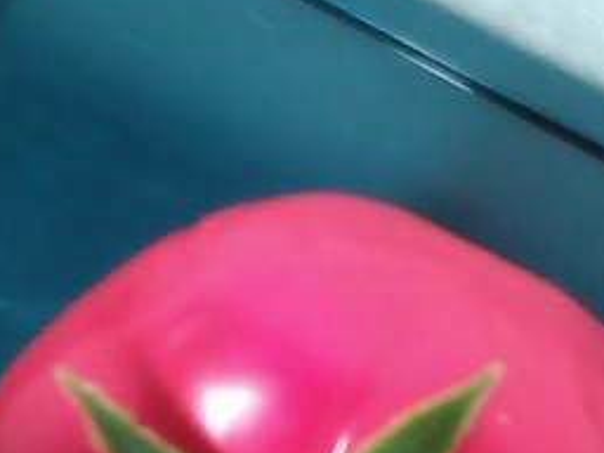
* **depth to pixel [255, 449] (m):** 0.075
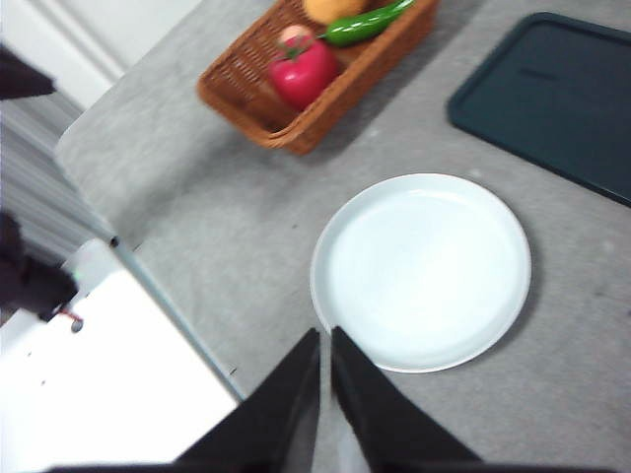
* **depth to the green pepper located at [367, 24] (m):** 0.519
